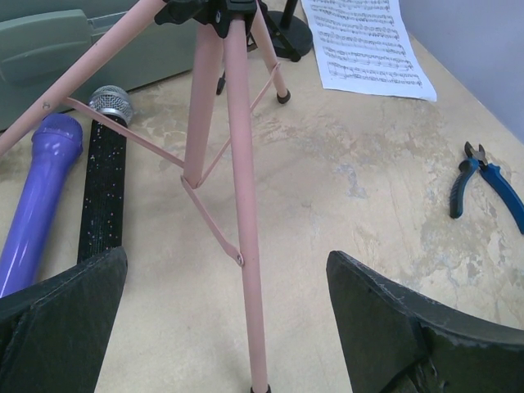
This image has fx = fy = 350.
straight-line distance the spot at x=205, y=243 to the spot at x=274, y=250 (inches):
3
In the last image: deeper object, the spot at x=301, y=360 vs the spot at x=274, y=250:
spot at x=274, y=250
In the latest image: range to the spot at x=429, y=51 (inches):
30
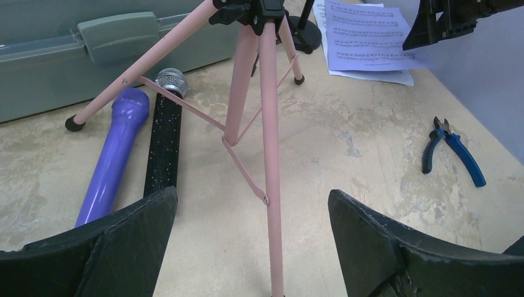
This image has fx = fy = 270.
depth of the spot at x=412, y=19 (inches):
28
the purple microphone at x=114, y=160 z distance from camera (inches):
13
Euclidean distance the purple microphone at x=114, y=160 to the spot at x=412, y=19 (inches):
31
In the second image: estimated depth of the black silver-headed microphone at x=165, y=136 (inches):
14
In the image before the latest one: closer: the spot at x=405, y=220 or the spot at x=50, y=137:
spot at x=50, y=137
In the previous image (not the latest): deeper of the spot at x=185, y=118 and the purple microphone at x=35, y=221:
spot at x=185, y=118
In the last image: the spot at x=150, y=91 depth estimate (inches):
17
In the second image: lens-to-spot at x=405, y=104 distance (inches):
22
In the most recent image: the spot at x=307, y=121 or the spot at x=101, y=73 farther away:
spot at x=307, y=121
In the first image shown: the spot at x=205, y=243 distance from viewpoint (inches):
15
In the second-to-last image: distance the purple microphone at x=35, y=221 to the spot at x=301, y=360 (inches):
11
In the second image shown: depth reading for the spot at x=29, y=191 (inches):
13
